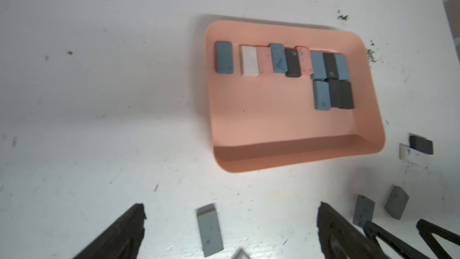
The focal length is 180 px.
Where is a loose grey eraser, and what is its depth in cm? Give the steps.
Pixel: (210, 231)
Opposite edges: (199, 232), (219, 228)
Apparent size = sqrt((219 - 199)^2 + (232 - 228)^2) = 20 px
Physical size ≈ 2.5 cm
Depth = focal length * physical size / apparent size = 180 * 2.5 / 20 = 22.5 cm
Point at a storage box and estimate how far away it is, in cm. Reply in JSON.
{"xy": [279, 132], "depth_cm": 27.3}
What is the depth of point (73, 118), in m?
0.212
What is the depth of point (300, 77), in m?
0.301
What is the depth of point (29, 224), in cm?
18.5
